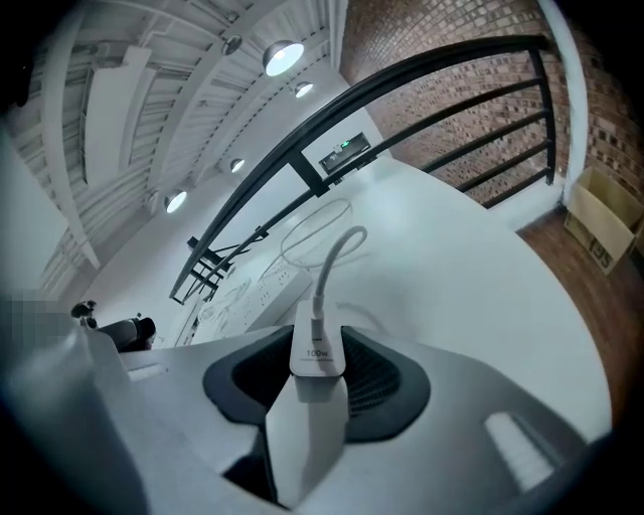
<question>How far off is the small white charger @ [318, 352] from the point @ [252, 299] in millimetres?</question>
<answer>195</answer>
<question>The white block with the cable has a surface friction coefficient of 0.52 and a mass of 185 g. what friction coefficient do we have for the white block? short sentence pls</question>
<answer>The white block's friction coefficient is 0.52.</answer>
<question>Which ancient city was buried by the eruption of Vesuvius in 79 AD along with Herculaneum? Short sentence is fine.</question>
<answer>Pompeii was buried along with Herculaneum.</answer>
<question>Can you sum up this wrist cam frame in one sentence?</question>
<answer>A fisheye view shows a white charger-like block with a cable plugged into it at the gripper, above a white surface with a black railing, a brick wall and ceiling lamps beyond.</answer>
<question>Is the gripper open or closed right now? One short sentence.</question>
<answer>It looks closed on the white block.</answer>
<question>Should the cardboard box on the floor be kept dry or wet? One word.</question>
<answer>Dry</answer>
